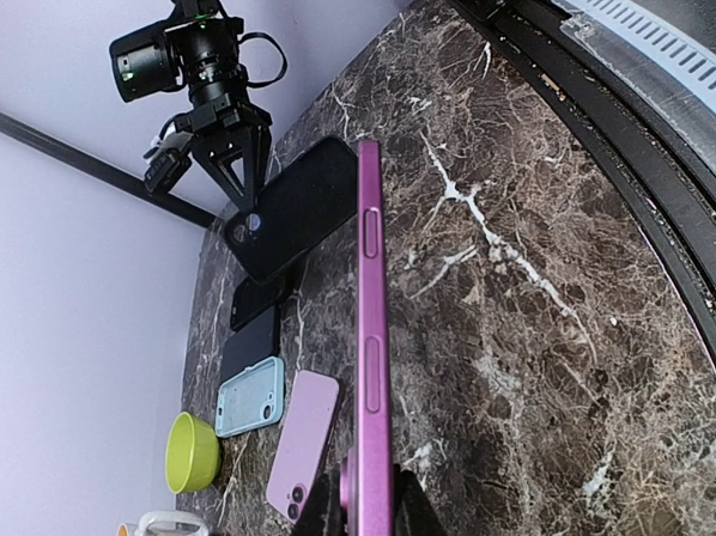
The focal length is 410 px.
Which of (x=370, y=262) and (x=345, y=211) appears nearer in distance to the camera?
(x=370, y=262)

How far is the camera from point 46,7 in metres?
0.506

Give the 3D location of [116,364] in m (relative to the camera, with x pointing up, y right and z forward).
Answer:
(-0.174, -0.437, 0.642)

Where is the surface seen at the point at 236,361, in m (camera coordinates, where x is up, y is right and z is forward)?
(-0.124, -0.161, 0.520)

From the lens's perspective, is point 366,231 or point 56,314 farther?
point 56,314

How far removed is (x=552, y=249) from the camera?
0.820 ft

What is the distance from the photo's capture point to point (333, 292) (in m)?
0.422

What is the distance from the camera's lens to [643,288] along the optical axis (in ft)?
0.633

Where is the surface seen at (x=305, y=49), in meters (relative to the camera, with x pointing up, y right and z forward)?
(0.399, -0.095, 0.675)

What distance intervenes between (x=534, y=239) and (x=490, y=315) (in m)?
0.060

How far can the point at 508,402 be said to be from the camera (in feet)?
0.770

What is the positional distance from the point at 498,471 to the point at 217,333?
1.703 ft

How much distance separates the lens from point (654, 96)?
21.4 centimetres

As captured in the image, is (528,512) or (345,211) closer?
(528,512)

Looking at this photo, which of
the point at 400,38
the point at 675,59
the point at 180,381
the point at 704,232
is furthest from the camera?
the point at 180,381

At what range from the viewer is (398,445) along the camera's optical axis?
286mm

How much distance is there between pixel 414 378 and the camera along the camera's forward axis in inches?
11.81

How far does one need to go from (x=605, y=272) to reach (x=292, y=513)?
322 mm

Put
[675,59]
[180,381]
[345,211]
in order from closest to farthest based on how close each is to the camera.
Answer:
[675,59] → [345,211] → [180,381]

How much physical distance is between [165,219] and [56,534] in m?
0.711

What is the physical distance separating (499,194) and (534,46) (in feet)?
0.536

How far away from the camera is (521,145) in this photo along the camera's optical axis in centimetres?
30.0

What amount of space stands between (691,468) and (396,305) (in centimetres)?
25.3
